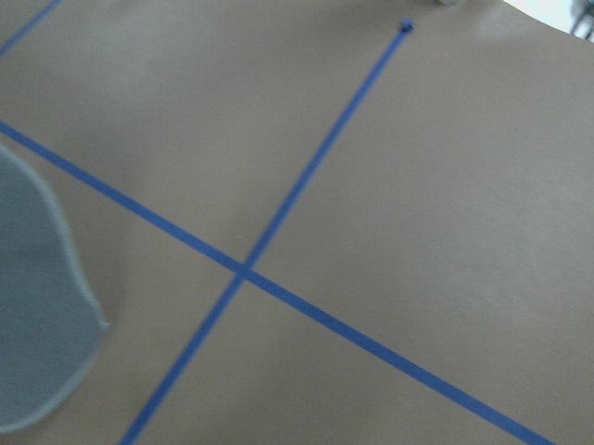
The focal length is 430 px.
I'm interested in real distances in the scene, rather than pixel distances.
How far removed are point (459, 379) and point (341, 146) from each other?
0.232m

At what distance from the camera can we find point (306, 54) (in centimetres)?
47.2

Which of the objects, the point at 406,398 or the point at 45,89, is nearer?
the point at 406,398

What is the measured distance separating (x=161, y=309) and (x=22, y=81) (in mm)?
320

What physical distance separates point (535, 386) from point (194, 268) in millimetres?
295

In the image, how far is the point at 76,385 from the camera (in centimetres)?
34.8

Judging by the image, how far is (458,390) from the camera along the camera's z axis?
333 mm

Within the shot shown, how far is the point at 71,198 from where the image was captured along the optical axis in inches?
16.40

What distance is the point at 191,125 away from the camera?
1.453ft

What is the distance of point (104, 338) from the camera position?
1.190 ft

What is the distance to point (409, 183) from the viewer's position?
40.5 cm

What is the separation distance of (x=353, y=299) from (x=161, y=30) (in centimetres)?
37.9

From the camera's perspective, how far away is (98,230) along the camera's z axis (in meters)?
0.402

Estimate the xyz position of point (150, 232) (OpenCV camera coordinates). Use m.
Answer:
(-0.137, 0.010, 0.399)

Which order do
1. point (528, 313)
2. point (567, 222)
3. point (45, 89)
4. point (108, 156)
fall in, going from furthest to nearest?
point (45, 89), point (108, 156), point (567, 222), point (528, 313)

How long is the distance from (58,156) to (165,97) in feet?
0.405

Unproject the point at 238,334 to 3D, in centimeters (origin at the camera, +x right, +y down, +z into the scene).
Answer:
(-4.9, 9.5, 35.9)

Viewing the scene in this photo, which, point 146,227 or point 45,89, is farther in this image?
point 45,89

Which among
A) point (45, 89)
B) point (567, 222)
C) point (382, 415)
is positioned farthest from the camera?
point (45, 89)

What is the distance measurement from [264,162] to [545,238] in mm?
265

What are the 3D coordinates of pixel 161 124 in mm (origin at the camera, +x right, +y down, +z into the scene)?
(-142, -100, 445)

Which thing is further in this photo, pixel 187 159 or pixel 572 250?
pixel 187 159

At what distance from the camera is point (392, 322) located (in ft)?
1.169
